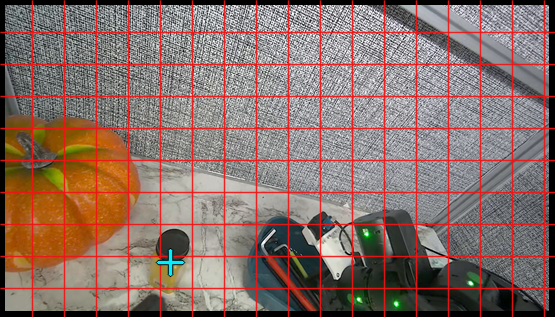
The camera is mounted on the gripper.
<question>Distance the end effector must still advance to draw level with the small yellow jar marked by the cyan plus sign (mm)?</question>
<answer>180 mm or so.</answer>
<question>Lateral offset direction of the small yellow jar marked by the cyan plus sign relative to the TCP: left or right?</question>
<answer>Left.</answer>
